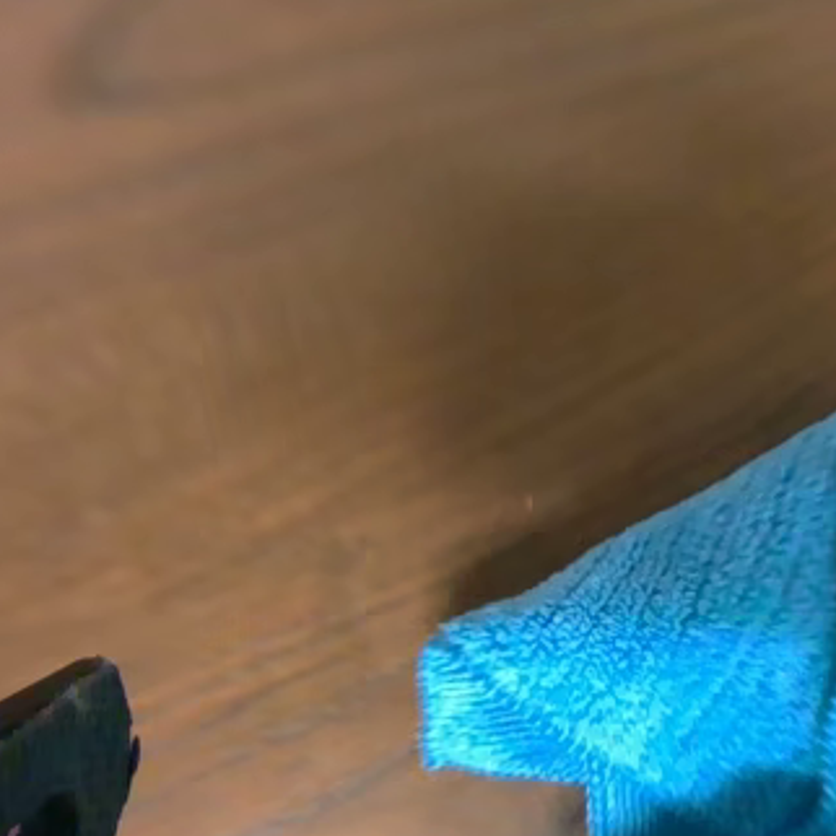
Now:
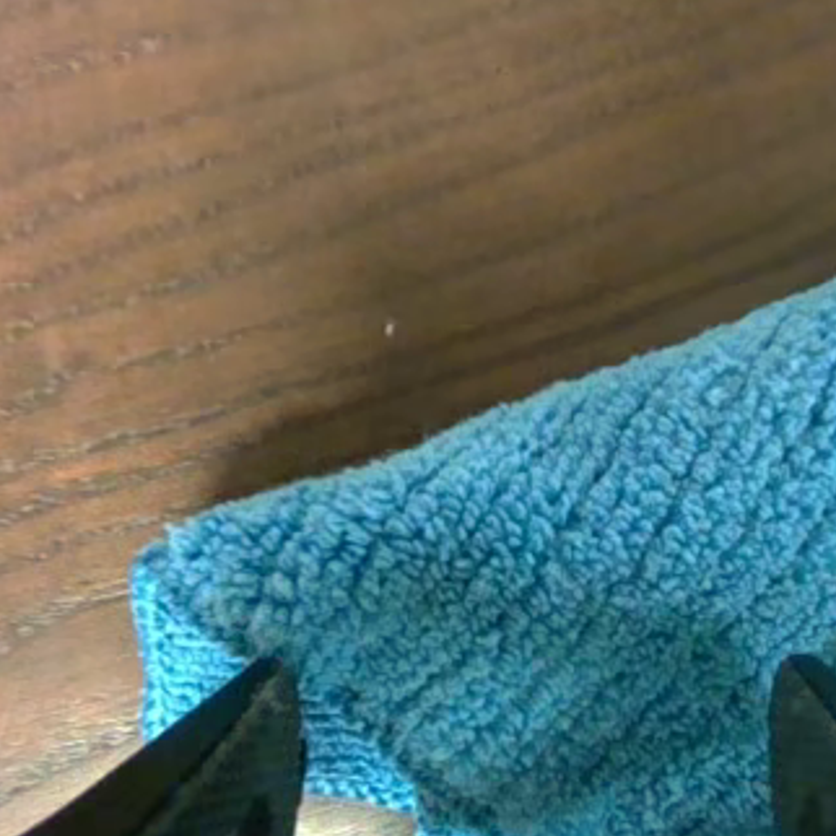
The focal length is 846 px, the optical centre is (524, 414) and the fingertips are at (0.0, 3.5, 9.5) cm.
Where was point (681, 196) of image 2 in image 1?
[682, 408]
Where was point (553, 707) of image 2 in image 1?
[662, 702]
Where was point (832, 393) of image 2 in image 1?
[781, 507]
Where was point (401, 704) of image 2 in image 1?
[577, 715]
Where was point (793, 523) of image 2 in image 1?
[774, 578]
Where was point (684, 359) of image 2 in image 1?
[700, 503]
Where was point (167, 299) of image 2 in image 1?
[407, 503]
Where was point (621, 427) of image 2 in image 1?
[672, 545]
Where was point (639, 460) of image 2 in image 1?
[684, 560]
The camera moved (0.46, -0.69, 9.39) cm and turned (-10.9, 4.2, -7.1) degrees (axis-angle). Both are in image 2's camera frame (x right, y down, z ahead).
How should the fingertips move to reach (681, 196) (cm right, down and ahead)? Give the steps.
In image 1: (682, 408)
Lens distortion: small
Corrected for the turn = (682, 408) rotated by (10.9, -4.2, 7.1) degrees = (630, 262)
Disparity in y = 262 - 196 = 66 px
Pixels from centre = 262 - 414 = -152 px
Depth = (focal length * move down - pixels from centre * move ahead) / disparity = (846 * (-0.69) - (-152) * 9.39) / 66 = (-583.74 - (-1427.28)) / 66 = 843.54 / 66 = 12.8 cm
Right of the camera = (x - centre x) * depth / focal length = (681 - 524) * 12.8 / 846 = 2.4 cm
Down from the camera = (y - centre y) * depth / focal length = (196 - 414) * 12.8 / 846 = -3.3 cm
From the fingertips = (right, down, depth) - fingertips = (2.4, -3.3, 12.8) - (0.0, 3.5, 9.5) = (2.4, -6.8, 3.3) cm
Between the fingers? no
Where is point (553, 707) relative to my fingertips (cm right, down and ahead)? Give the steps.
In image 1: (662, 702)
Lens distortion: small
Corrected for the turn = (662, 702) rotated by (10.9, -4.2, 7.1) degrees = (569, 540)
Disparity in y = 540 - 707 = -167 px
Pixels from centre = 540 - 414 = 126 px
Depth = (focal length * move down - pixels from centre * move ahead) / disparity = (846 * (-0.69) - 126 * 9.39) / (-167) = (-583.74 - 1183.14) / (-167) = -1766.88 / (-167) = 10.6 cm
Right of the camera = (x - centre x) * depth / focal length = (553 - 524) * 10.6 / 846 = 0.4 cm
Down from the camera = (y - centre y) * depth / focal length = (707 - 414) * 10.6 / 846 = 3.7 cm
From the fingertips = (right, down, depth) - fingertips = (0.4, 3.7, 10.6) - (0.0, 3.5, 9.5) = (0.4, 0.2, 1.1) cm
Between the fingers? maybe
